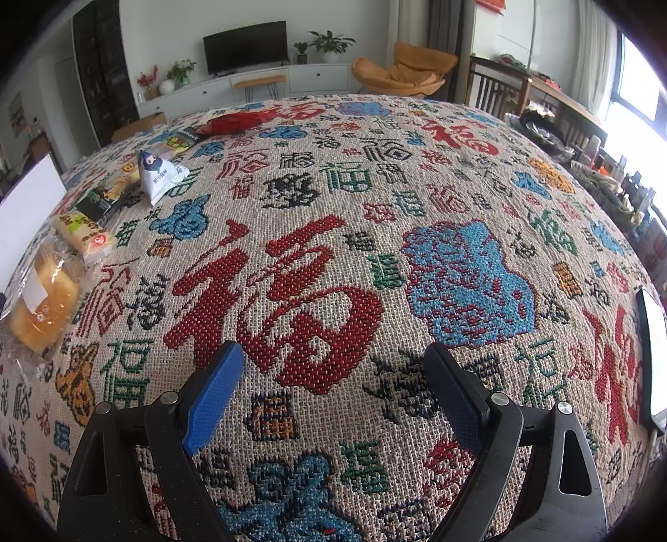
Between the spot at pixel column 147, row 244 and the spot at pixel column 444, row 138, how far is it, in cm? Roughly 35.2 centimetres
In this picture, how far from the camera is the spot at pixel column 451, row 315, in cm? Roughly 12.5 centimetres
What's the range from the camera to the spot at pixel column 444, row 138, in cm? Roughly 28.0 centimetres
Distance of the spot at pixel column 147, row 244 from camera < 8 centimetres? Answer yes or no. No
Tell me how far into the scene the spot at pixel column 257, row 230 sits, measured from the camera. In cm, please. Roughly 16.8 centimetres
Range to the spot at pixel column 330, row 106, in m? Roughly 0.361 metres
